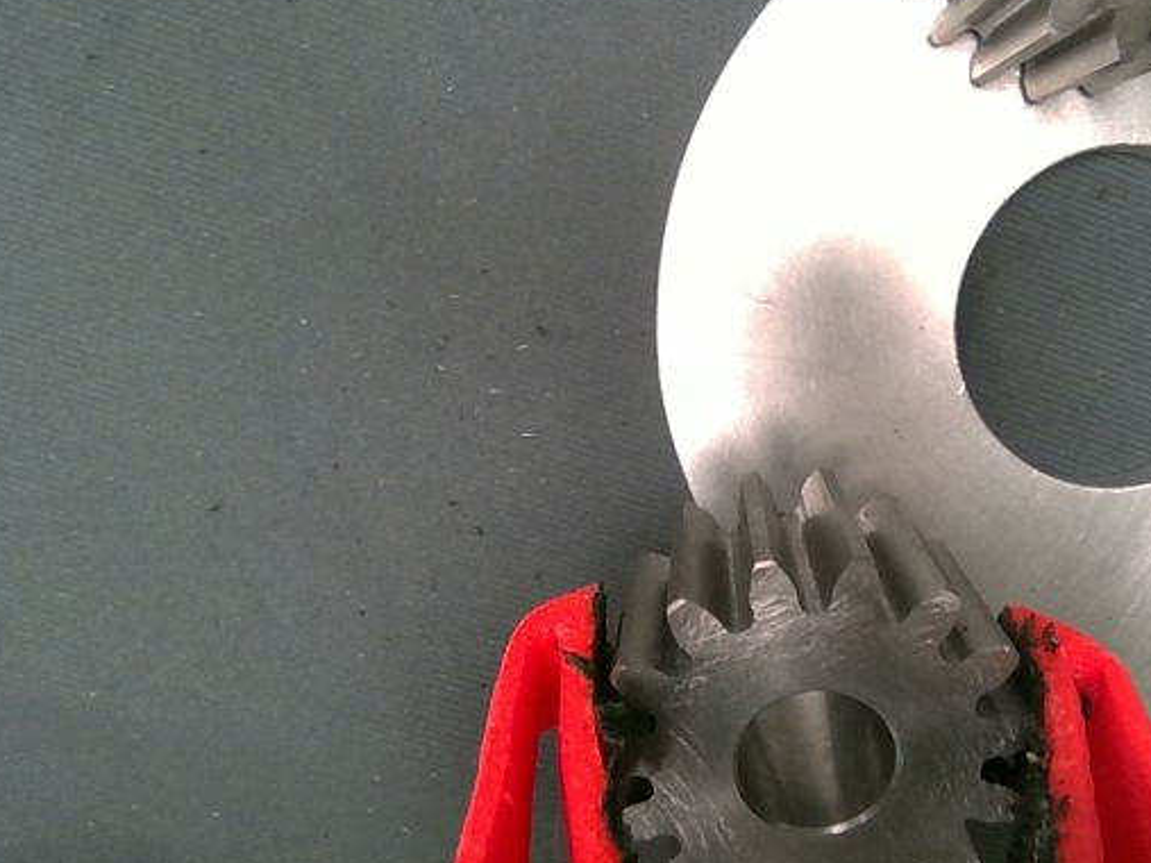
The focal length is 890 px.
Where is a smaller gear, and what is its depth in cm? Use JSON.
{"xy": [809, 755], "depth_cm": 8.4}
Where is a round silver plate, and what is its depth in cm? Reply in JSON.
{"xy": [857, 291], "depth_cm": 13.1}
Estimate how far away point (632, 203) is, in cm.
13.3
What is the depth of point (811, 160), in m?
0.127
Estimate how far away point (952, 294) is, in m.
0.131
